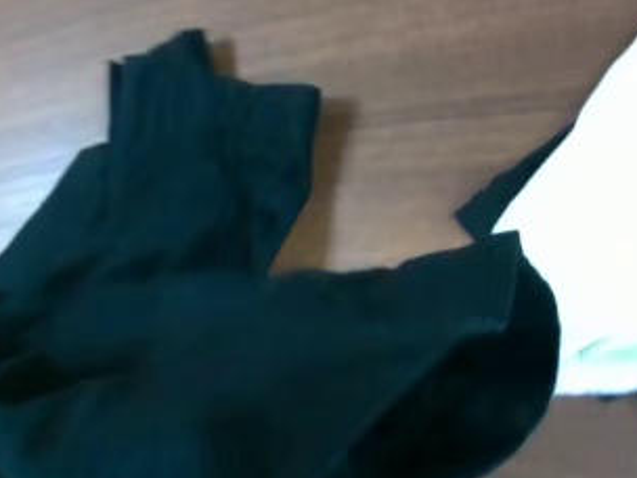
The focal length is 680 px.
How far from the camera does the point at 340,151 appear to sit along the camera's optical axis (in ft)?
1.632

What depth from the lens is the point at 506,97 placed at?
1.542ft

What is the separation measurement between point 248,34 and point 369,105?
120 millimetres

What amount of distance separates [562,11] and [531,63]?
3.7 centimetres

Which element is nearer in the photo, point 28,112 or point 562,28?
point 562,28

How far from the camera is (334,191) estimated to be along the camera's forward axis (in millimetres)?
492

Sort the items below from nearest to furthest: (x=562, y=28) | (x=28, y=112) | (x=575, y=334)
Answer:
(x=575, y=334)
(x=562, y=28)
(x=28, y=112)

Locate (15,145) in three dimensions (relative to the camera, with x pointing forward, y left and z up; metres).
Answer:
(0.595, 0.278, 0.087)

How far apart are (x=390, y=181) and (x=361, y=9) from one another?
0.432 ft

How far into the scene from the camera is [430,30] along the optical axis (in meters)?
0.495

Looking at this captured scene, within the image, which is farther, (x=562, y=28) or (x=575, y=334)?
(x=562, y=28)

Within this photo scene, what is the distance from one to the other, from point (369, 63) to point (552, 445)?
279 mm

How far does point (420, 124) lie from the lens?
0.484 meters

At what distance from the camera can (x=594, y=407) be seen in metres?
0.417

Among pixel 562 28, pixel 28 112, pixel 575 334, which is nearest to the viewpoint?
pixel 575 334

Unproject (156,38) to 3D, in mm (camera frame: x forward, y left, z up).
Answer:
(569, 138, 168)

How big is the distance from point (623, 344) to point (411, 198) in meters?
0.154

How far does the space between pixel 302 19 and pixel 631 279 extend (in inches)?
11.36

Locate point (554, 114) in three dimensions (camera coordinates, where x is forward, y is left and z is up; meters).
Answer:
(0.459, -0.144, 0.077)

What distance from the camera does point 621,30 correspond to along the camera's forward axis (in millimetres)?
458

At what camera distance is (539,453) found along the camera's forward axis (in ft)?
1.379

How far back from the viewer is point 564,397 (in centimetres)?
42.3

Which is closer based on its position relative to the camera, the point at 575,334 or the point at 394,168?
the point at 575,334
